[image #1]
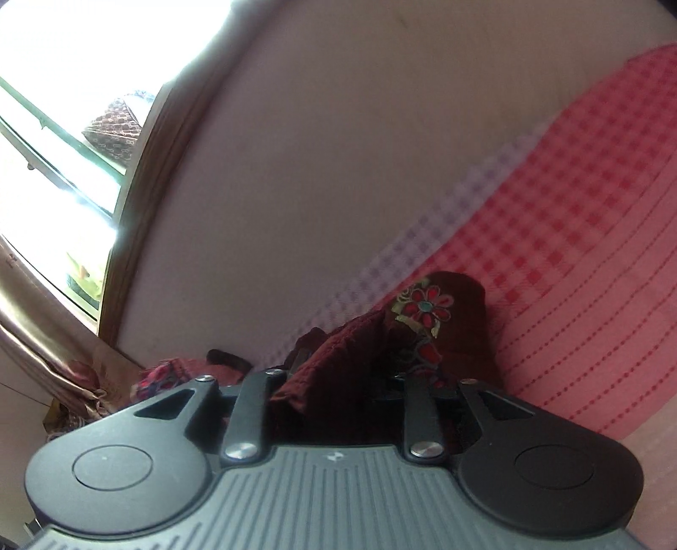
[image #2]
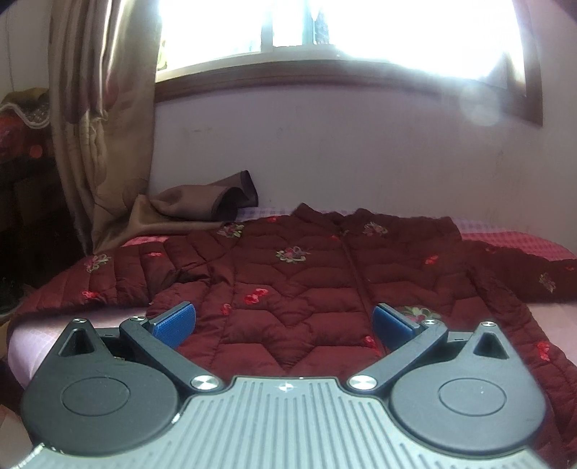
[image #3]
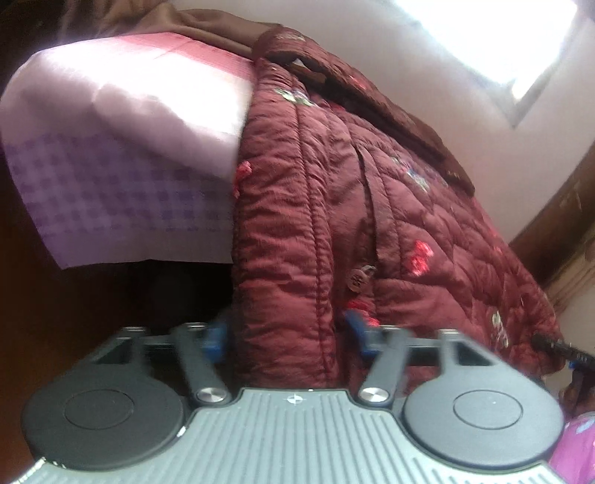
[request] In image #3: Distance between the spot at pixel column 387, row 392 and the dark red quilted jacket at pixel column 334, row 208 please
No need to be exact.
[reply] 13 cm.
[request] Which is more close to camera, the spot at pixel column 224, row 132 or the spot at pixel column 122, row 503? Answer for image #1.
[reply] The spot at pixel column 122, row 503.
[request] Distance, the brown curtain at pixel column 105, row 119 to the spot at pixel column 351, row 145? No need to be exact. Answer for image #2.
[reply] 69 cm.
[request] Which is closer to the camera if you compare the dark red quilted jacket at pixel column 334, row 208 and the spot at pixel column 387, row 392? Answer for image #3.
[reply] The spot at pixel column 387, row 392.
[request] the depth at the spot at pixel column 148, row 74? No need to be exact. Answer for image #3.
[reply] 19 cm.
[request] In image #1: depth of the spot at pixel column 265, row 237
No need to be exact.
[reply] 47 cm.
